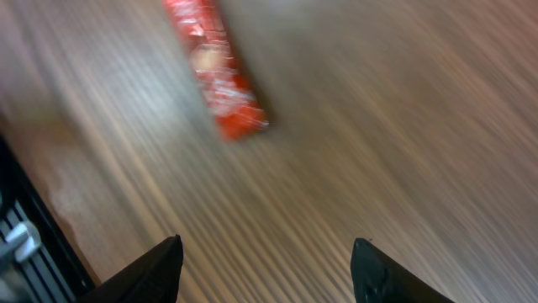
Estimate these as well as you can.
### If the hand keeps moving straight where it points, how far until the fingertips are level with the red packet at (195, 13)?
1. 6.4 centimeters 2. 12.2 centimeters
2

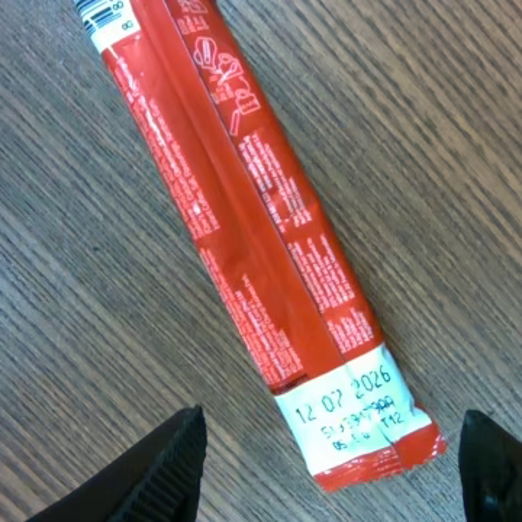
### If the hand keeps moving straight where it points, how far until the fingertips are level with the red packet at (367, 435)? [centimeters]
1.3 centimeters

